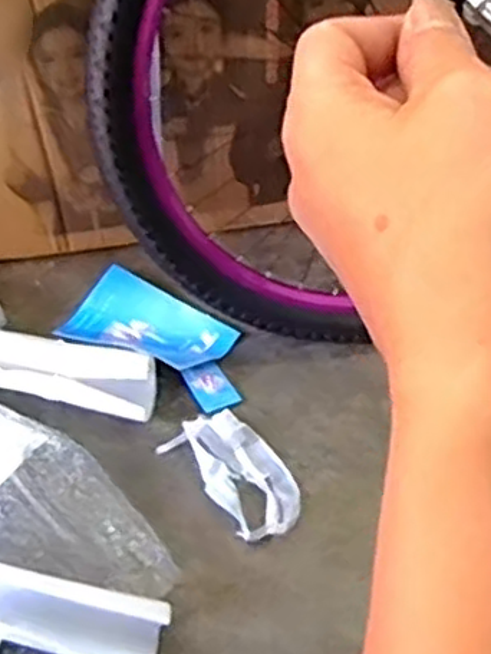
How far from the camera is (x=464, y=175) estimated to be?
0.763ft

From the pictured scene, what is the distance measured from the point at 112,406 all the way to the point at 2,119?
0.37m

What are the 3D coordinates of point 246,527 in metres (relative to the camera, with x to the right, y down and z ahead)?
(0.000, 0.220, 0.960)

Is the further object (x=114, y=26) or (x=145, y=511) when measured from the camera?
(x=145, y=511)

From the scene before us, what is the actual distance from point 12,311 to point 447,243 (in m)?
1.07

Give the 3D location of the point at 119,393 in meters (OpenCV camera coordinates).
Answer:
(-0.149, 0.079, 1.026)

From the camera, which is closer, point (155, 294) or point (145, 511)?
point (145, 511)

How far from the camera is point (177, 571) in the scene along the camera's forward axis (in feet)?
3.10

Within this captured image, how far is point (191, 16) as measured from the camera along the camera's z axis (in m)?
0.97

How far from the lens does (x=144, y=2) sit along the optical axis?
86.3 cm

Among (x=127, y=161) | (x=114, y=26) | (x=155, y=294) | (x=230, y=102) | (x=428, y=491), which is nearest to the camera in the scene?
(x=428, y=491)

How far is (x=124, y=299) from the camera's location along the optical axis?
1172 millimetres

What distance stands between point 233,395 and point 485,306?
0.86 metres

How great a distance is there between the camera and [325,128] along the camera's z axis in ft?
0.85

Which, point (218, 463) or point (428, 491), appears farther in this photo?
point (218, 463)

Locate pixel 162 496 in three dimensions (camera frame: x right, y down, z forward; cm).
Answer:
(-9.5, 19.5, 99.7)

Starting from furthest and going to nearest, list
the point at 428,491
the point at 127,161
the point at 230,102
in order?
the point at 230,102, the point at 127,161, the point at 428,491

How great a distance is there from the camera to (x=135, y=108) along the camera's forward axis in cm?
91.9

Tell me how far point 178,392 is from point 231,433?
95 mm

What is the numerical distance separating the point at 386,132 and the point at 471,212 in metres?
0.04

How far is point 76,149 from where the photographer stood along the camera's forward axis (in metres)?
1.08

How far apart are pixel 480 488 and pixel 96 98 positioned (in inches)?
29.87

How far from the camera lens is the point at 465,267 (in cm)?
22.6
